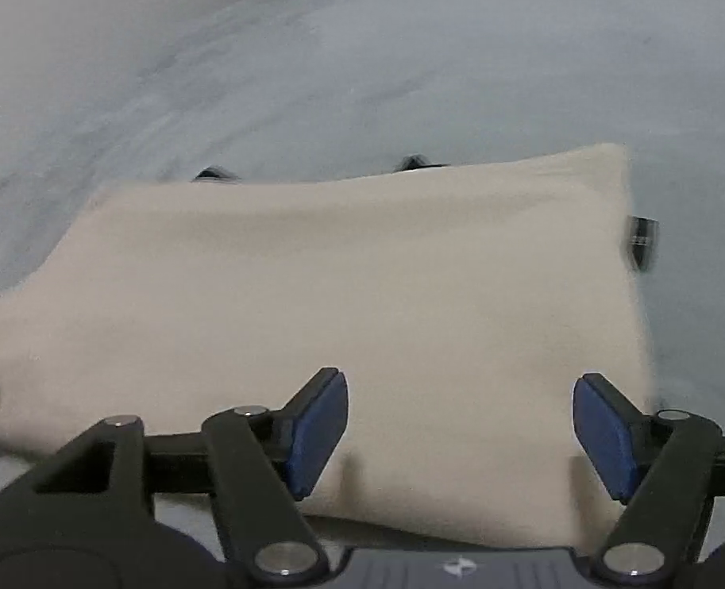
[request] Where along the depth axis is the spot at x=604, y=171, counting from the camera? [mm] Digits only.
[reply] 281
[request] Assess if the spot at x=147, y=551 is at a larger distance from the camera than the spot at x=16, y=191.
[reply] No.
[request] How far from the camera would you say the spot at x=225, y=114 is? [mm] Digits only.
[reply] 557
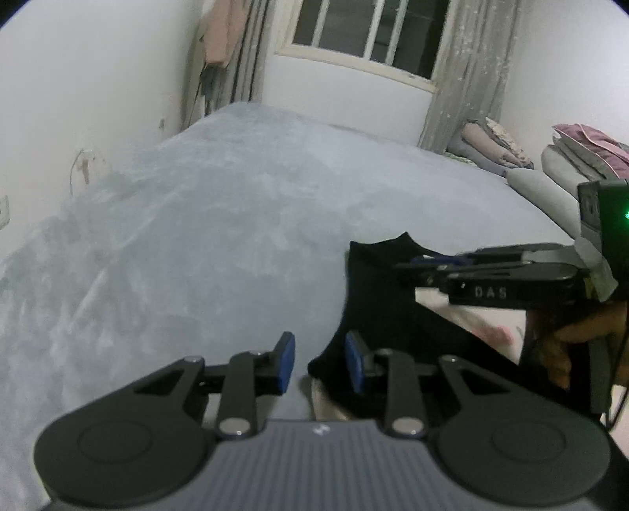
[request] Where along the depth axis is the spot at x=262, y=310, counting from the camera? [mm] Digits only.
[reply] 215
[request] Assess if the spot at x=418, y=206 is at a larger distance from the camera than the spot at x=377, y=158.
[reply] No.
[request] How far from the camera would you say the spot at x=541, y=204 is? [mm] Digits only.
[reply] 1022
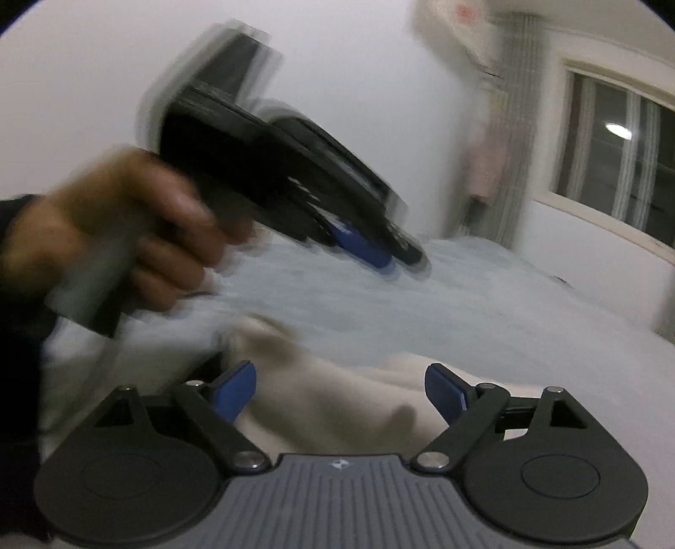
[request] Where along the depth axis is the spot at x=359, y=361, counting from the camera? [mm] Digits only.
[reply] 336
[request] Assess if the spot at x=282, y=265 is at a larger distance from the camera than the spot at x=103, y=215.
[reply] Yes.
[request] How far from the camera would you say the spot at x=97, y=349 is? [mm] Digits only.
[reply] 240
